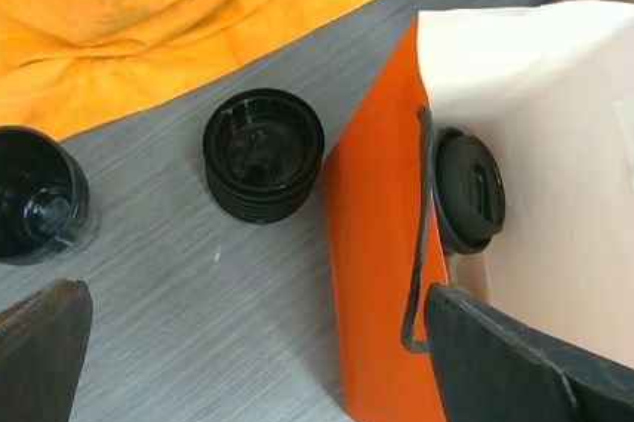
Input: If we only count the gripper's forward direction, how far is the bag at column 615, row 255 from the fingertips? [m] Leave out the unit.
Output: 0.101
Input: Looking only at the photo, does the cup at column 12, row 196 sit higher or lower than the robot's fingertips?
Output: higher
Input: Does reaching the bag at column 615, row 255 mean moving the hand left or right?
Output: right
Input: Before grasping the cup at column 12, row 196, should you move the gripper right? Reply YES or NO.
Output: NO
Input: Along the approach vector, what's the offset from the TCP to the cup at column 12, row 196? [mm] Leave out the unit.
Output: 213
